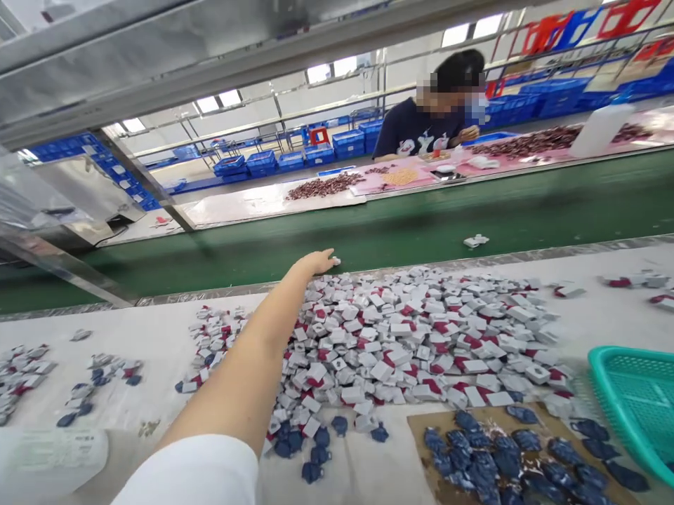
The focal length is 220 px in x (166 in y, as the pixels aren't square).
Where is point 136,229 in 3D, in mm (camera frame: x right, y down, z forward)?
(-966, -151, 914)

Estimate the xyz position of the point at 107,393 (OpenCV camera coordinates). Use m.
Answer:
(-0.401, 0.331, 0.315)

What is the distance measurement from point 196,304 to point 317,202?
1.989 feet

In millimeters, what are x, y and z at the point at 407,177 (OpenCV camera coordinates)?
(254, -377, 916)

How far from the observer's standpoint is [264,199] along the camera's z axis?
3.153ft

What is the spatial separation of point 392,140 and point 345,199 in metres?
0.615

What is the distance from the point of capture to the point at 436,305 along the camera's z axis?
0.369m

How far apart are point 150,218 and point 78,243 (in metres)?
0.335

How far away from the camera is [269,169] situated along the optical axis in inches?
141.35

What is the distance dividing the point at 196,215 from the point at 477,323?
1.058 m

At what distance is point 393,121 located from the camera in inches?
44.73

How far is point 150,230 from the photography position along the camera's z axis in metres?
0.877

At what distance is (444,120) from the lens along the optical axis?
3.720 feet

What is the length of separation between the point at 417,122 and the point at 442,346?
126.6cm

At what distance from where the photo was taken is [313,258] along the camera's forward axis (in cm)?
40.8

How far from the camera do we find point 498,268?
48.6cm

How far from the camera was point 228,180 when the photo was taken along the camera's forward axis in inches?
137.58

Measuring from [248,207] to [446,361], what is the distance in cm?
90.2
